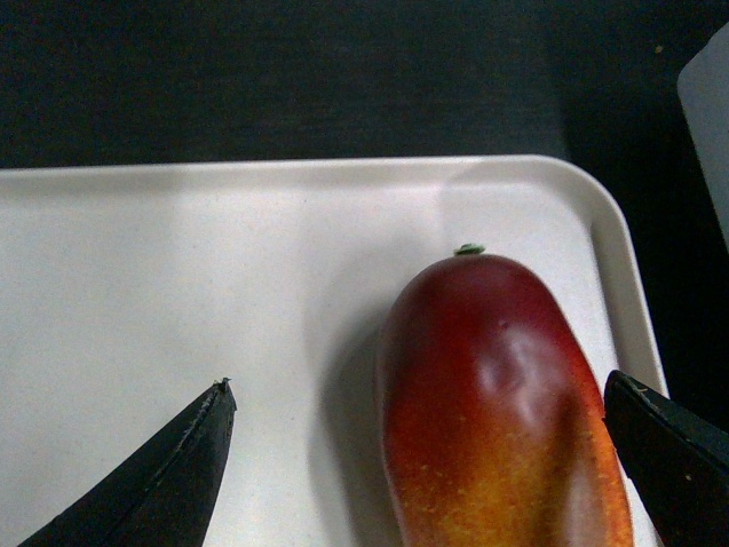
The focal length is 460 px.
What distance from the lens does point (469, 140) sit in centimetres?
19.0

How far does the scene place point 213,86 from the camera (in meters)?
0.194

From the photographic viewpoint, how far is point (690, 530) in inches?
2.92

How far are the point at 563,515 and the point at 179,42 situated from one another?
22.1 centimetres

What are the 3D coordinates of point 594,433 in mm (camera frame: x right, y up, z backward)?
(53, -37, -103)

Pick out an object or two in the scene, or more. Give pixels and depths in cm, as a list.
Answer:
- mango (502, 411): 10.1 cm

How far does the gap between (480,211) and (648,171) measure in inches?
2.95

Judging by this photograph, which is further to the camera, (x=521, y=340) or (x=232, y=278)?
(x=232, y=278)

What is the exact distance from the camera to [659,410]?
0.081 metres

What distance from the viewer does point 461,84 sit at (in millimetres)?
199

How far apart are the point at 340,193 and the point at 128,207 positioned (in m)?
0.079

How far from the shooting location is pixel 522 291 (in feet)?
0.388

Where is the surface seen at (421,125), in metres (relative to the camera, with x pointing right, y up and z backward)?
(0.024, 0.061, -0.191)

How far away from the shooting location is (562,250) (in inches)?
6.80

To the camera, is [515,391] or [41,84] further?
[41,84]

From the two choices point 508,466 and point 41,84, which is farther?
point 41,84

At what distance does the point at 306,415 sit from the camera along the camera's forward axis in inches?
6.03

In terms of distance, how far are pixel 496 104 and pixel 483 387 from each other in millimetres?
137
